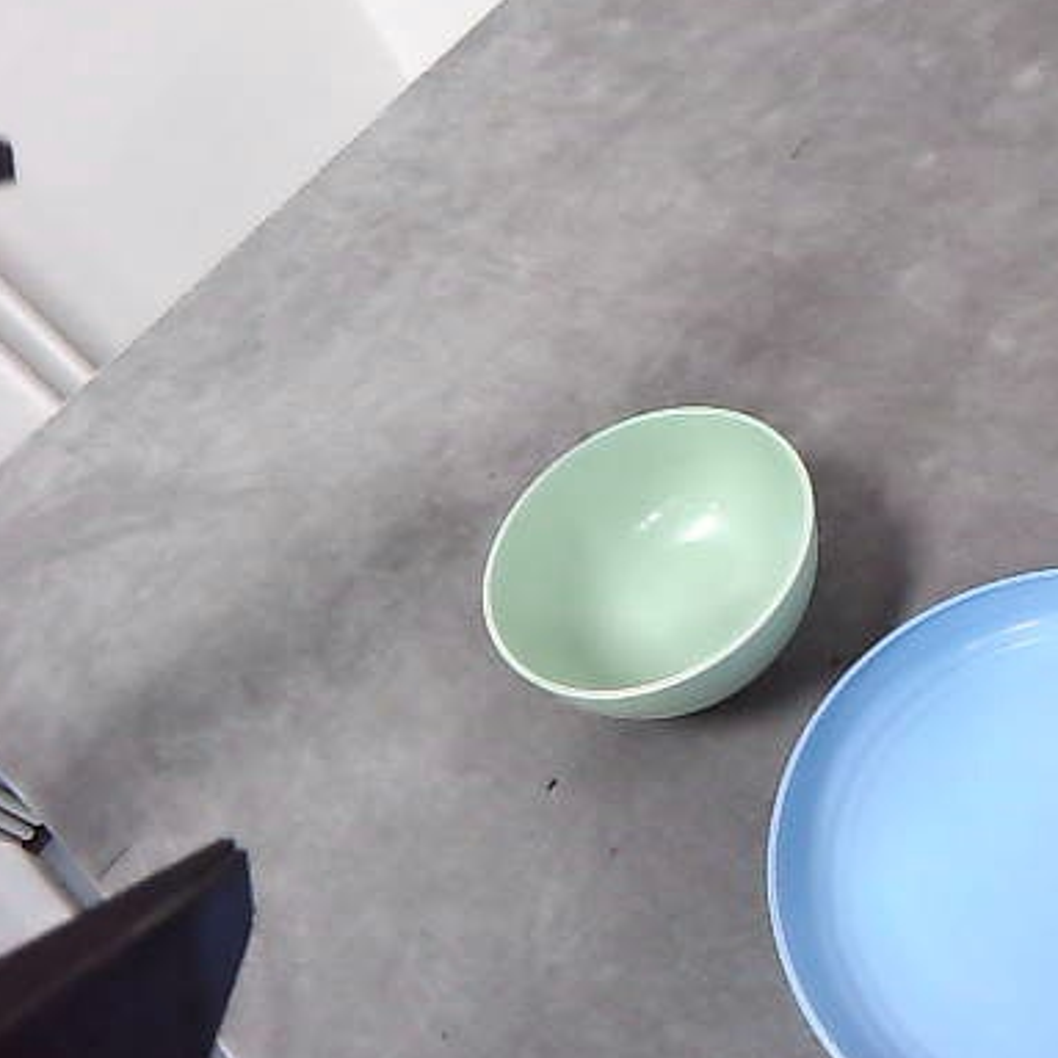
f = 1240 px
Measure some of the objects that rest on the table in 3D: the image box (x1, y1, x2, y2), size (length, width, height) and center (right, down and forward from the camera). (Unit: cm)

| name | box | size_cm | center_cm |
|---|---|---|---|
| light green bowl | [483, 406, 818, 718] | [14.5, 13.3, 5.4] | [5.6, 1.7, 48.8] |

